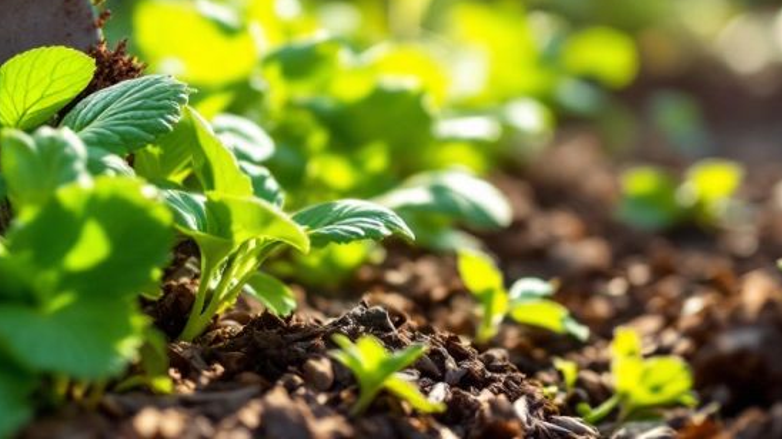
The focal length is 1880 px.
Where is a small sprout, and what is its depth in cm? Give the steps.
Position in the image: (513, 300)
Edges: (460, 272), (587, 335)
Span in the image = √((587 − 460)² + (335 − 272)²) = 142 px
Real span ≈ 6.9 cm
Depth = focal length × real span / span in the image = 1880 × 6.9 / 142 = 91.4 cm
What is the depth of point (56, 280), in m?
0.68
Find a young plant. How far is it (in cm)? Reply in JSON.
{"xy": [12, 275], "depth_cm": 67.3}
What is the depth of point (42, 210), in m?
0.67
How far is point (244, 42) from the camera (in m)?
0.99
